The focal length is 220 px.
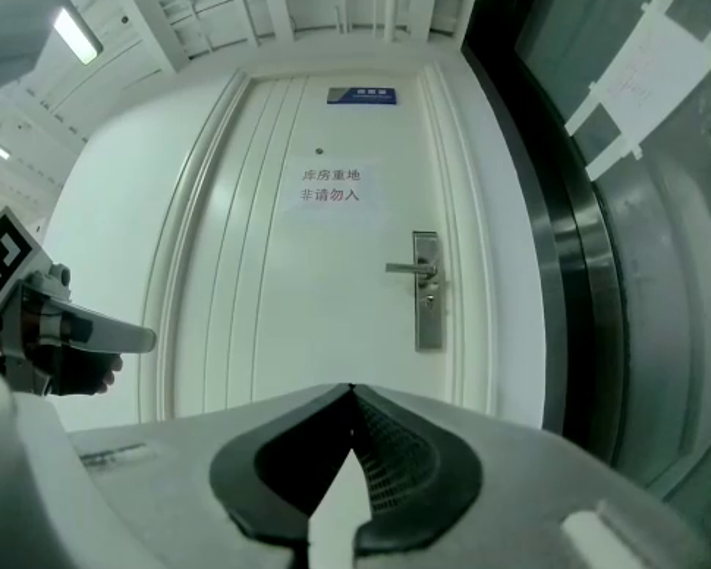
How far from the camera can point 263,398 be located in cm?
54.3

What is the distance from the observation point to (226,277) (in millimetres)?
614

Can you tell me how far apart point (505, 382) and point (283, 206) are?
2.663 feet

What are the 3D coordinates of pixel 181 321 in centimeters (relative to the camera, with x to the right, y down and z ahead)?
(-54.5, 12.5, 59.0)

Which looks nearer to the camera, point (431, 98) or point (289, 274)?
point (289, 274)

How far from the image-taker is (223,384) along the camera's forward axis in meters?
0.55

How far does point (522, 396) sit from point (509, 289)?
0.30m

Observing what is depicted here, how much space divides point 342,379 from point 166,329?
21.80 inches

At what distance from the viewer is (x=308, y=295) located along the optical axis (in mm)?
595

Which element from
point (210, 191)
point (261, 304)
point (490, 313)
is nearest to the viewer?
point (490, 313)

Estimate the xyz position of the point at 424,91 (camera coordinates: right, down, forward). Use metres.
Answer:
(0.301, -0.826, 0.738)

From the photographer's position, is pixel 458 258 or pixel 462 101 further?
pixel 462 101

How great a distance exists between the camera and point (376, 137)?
0.70m

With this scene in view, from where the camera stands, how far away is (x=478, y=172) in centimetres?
62.4

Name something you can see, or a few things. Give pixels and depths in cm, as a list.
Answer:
- lock plate [428, 288]: 58.0 cm

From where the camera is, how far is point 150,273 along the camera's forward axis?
0.56 meters

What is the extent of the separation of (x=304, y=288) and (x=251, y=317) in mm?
173

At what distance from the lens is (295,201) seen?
65.5 cm
